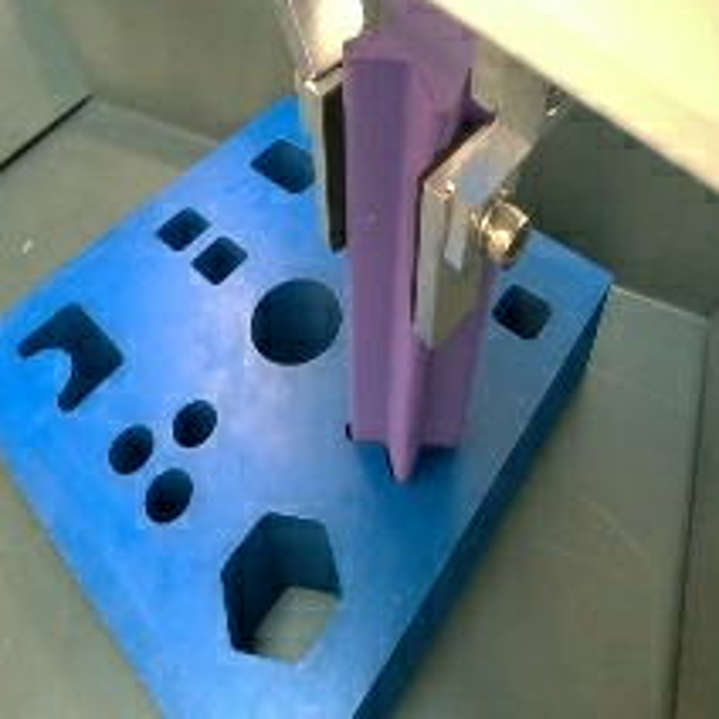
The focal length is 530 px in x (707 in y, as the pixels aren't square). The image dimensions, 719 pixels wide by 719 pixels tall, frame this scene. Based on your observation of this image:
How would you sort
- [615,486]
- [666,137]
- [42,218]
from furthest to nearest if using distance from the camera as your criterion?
[42,218] → [615,486] → [666,137]

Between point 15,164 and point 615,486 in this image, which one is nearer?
point 615,486

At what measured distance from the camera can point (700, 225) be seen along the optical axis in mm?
281

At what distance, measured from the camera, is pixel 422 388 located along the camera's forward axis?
17.5 cm

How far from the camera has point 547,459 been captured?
0.261 meters

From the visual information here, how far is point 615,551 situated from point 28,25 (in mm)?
537

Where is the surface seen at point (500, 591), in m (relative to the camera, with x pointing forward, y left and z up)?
(0.230, -0.062, -0.077)

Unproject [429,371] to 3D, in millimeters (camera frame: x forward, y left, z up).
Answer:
(172, -23, -3)

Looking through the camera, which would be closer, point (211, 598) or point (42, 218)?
point (211, 598)

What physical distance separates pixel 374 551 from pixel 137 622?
8.4 centimetres

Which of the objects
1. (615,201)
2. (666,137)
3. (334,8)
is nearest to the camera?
(666,137)

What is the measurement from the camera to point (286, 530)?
0.677ft

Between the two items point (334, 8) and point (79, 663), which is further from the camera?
point (79, 663)

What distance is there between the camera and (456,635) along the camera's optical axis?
0.729 ft

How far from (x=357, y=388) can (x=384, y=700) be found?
8.5 centimetres

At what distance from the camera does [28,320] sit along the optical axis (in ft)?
0.847

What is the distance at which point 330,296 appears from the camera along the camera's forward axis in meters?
0.261

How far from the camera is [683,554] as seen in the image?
232mm

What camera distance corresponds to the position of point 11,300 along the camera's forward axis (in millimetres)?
349

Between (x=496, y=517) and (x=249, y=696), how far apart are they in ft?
0.390

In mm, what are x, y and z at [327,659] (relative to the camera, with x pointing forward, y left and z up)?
(171, 10, -73)

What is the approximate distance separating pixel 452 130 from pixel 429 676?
0.549ft
